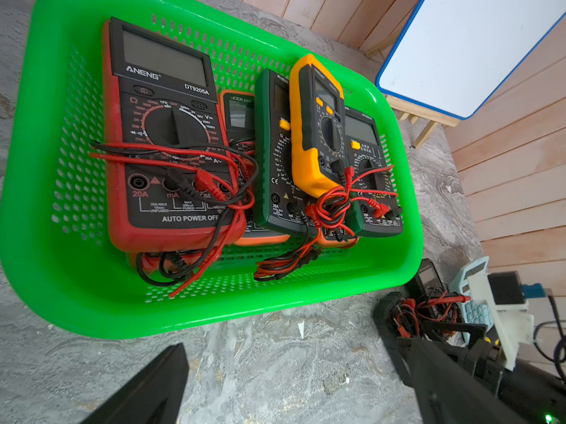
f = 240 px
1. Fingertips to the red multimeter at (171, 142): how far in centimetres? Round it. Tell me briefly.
16 cm from the fingertips.
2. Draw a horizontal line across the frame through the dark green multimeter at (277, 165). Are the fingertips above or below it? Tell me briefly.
The fingertips appear below the dark green multimeter at (277, 165) in the frame.
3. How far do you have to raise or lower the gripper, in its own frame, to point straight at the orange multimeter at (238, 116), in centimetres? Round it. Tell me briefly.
Shift 6 cm up.
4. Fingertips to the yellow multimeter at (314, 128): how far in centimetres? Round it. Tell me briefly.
18 cm from the fingertips.
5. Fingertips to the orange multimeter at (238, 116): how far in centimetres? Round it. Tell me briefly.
25 cm from the fingertips.
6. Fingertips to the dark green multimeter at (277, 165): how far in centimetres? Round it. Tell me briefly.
17 cm from the fingertips.
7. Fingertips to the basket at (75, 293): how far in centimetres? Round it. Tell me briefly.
14 cm from the fingertips.
